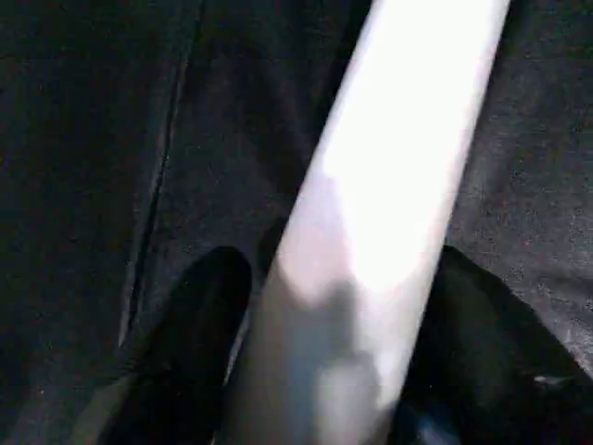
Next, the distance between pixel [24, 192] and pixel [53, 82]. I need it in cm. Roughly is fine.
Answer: 6 cm
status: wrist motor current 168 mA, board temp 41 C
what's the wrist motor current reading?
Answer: The wrist motor current is 168 mA.
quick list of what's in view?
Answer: white tube-like bar, dark gripper fingers, dark cloth-like background
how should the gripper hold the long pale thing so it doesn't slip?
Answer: Squeeze firmly from both sides.
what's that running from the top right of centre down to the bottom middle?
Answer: It's a long, smooth white bar, maybe a tube or pole.
